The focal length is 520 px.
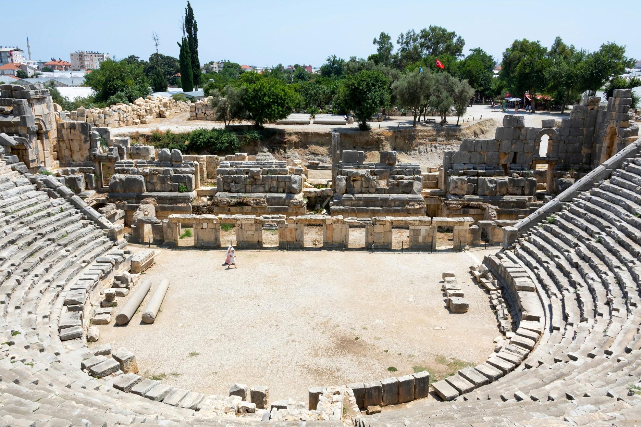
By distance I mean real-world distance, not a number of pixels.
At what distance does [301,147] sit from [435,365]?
2990 cm

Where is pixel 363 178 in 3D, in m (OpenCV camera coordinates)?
(1.74, -1.42, 21.19)

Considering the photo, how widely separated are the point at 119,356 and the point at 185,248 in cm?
804

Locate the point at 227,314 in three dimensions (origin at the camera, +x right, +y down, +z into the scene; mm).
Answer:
(-2411, 2633, 13586)

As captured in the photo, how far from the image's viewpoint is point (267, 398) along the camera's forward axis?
9.84 meters

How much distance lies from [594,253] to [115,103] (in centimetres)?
3987

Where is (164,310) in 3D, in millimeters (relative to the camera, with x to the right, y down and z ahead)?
(-4127, 2575, 13778)

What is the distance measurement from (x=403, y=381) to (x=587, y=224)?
8756 mm

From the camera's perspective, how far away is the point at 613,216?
15092 millimetres

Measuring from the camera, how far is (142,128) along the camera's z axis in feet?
126

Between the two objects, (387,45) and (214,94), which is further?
(387,45)

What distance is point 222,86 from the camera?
169ft

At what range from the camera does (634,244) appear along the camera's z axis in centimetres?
1326

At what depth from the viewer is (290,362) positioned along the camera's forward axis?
37.6 ft

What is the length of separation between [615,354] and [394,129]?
112 feet

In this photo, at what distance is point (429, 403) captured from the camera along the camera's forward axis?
10074 mm

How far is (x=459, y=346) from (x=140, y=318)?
794 centimetres

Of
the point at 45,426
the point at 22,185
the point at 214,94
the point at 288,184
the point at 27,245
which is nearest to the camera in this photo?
the point at 45,426

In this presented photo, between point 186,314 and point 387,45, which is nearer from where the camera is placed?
point 186,314

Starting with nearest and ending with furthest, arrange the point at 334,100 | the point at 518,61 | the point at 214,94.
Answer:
the point at 214,94 → the point at 334,100 → the point at 518,61

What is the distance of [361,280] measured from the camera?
1584cm

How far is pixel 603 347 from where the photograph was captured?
32.6 feet

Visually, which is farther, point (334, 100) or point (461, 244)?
point (334, 100)
